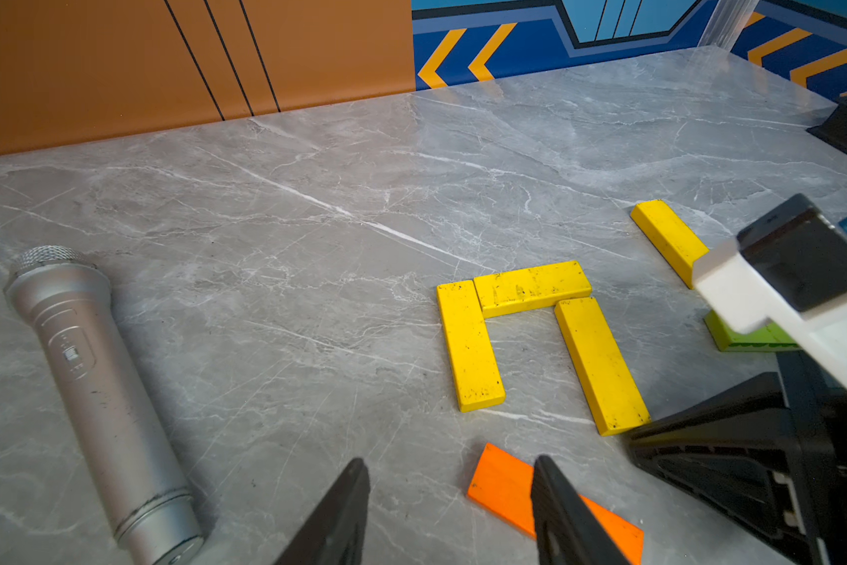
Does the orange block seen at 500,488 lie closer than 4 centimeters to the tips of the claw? No.
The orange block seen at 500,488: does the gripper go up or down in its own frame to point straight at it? Down.
